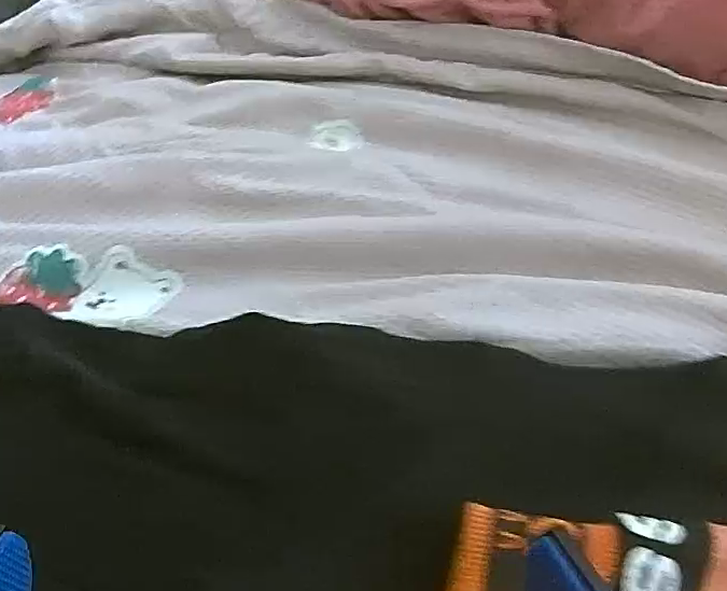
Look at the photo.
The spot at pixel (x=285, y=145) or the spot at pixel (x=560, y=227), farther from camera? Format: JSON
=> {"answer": "spot at pixel (x=285, y=145)"}
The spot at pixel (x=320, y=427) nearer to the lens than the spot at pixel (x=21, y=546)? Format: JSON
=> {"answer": false}
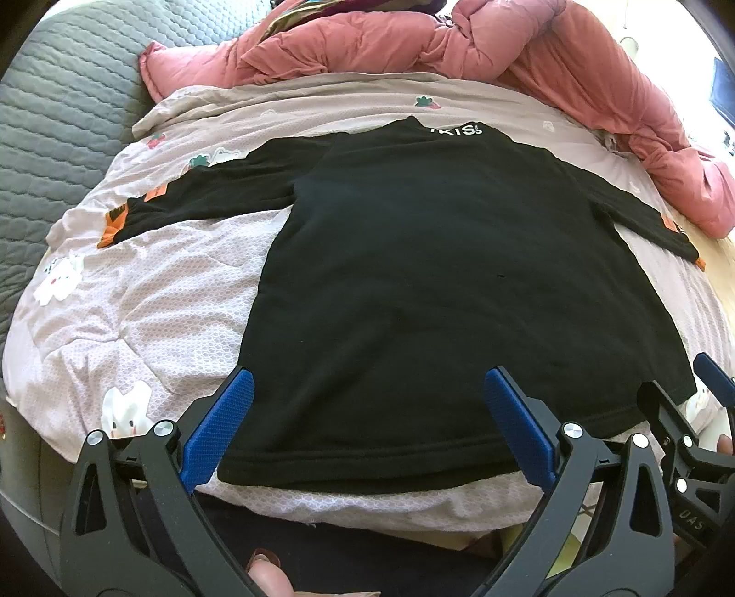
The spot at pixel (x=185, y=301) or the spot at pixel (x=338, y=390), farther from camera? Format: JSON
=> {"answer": "spot at pixel (x=185, y=301)"}
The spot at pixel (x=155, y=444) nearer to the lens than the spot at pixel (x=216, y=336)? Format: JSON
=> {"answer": true}
